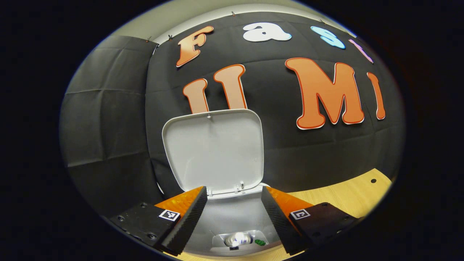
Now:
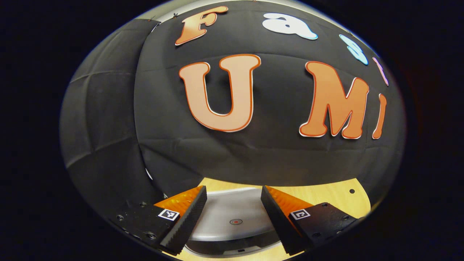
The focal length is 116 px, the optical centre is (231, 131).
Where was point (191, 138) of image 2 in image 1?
hidden
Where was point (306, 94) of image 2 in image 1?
[293, 89]
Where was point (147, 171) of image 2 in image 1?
[158, 185]
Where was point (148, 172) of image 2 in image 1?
[160, 186]
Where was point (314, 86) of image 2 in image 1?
[298, 80]
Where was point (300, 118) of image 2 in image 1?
[295, 114]
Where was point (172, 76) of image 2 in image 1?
[177, 95]
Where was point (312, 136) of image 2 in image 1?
[312, 127]
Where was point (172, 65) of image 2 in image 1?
[176, 85]
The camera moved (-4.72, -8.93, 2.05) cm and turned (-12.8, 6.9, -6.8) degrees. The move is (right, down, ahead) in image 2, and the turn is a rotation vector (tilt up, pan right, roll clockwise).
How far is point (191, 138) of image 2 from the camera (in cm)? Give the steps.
In image 1: hidden, so can't triangulate
Estimated depth: about 54.6 cm
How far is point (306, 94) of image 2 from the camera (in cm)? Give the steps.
In image 1: (293, 89)
Lens distortion: too large to triangulate
Estimated depth: about 33.9 cm
